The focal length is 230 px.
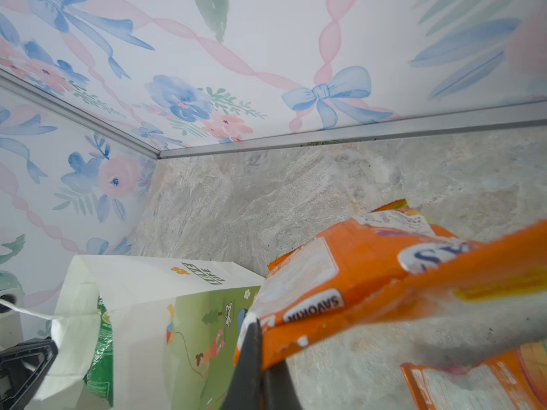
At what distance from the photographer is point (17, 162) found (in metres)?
0.562

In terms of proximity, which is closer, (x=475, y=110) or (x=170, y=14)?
(x=170, y=14)

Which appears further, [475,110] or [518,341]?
[475,110]

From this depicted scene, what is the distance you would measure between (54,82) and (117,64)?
0.872 feet

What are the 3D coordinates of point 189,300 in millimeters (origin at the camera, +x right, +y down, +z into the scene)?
(-94, 99, 248)

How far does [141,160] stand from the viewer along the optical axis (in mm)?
818

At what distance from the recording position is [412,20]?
0.809ft

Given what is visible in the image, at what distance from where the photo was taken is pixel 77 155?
664mm

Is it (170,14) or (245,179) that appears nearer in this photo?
(170,14)

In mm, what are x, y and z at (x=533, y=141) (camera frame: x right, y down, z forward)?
(293, -67, 280)

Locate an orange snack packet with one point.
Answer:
(358,277)

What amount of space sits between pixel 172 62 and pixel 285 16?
21.9 cm

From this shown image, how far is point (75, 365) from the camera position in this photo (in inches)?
10.62

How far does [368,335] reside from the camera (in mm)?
313

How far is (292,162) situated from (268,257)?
181mm

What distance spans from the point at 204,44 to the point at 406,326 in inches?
17.66

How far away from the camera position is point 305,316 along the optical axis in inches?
3.14

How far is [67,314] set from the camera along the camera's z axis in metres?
0.256
